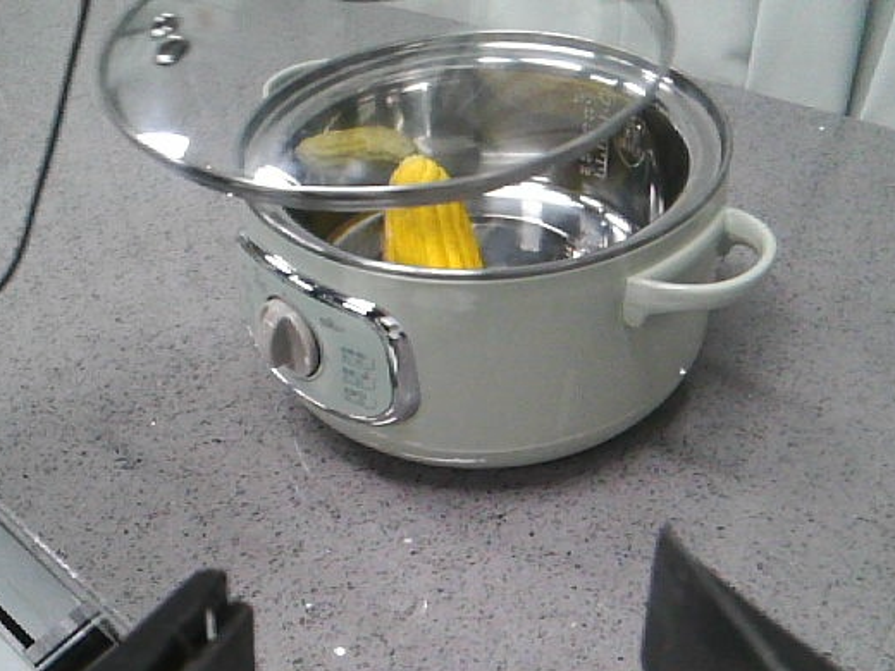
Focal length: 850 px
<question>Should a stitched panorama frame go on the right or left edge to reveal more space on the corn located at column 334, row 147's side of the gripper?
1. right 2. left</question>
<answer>2.</answer>
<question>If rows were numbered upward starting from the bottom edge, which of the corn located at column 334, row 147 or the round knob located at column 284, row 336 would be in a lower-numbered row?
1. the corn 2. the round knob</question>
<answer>2.</answer>
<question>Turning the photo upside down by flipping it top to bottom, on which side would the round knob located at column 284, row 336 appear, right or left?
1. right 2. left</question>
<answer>2.</answer>
